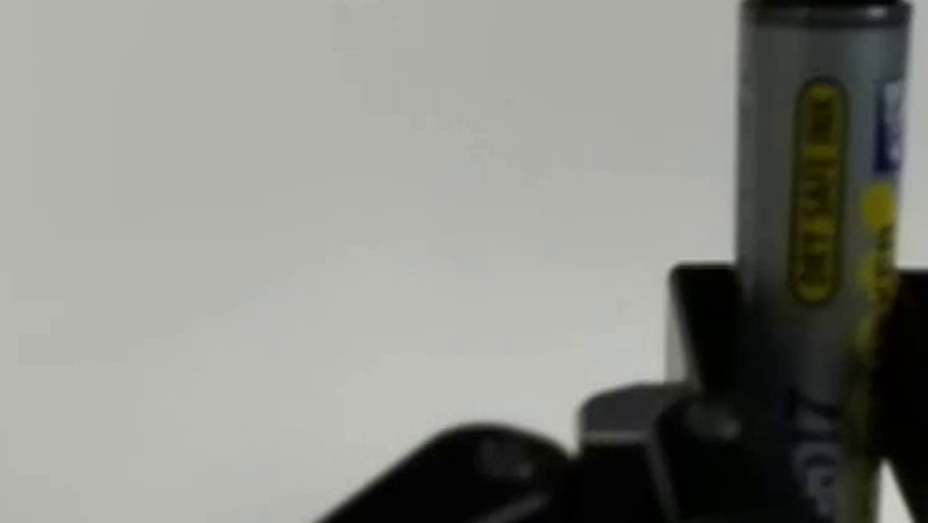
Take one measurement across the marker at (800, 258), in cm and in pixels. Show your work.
Physical size ≈ 1.8 cm
Opposite edges: (735, 256), (895, 263)
Apparent size = sqrt((895 - 735)^2 + (263 - 256)^2) = 160 px
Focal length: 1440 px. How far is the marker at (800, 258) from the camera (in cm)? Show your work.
Distance from the camera = focal length * physical size / apparent size = 1440 * 1.8 / 160 = 16.2 cm
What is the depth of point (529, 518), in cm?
11.5
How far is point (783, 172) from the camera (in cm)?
15.7
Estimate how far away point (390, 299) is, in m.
0.373
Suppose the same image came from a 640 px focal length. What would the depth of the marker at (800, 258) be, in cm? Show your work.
Distance from the camera = focal length * physical size / apparent size = 640 * 1.8 / 160 = 7.2 cm
